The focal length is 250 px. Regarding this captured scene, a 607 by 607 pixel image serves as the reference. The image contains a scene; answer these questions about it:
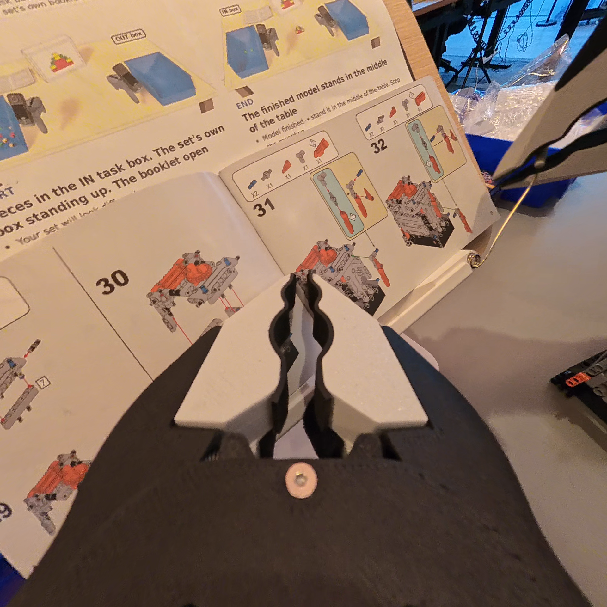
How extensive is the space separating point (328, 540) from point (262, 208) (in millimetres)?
141

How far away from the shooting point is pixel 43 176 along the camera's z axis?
11.6 centimetres

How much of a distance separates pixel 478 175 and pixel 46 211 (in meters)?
0.28

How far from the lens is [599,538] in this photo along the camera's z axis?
215 mm

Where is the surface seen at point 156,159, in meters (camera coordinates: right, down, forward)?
(-0.076, -0.074, 0.131)

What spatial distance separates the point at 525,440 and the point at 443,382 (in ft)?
0.96

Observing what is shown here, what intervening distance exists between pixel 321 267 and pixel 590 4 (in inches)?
248.81

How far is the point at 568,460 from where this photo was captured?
0.816 ft

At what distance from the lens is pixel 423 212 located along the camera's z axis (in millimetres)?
184

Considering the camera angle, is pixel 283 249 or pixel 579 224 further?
pixel 579 224

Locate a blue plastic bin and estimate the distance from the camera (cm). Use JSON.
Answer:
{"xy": [486, 154], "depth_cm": 45.0}

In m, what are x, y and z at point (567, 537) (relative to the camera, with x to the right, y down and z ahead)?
(0.226, 0.200, 0.218)

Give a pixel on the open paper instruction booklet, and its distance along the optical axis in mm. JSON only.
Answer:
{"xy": [203, 229], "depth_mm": 127}

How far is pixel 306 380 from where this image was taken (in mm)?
141

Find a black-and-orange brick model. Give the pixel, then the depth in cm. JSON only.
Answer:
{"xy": [584, 384], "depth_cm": 26.0}

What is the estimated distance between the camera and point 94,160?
12.2 centimetres

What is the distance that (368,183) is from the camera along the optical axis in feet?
0.56

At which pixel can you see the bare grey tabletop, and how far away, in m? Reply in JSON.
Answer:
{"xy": [512, 302], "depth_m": 0.359}

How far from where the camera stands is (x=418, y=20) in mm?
1827

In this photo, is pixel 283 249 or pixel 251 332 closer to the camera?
pixel 251 332

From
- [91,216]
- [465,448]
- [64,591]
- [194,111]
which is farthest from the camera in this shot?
[194,111]
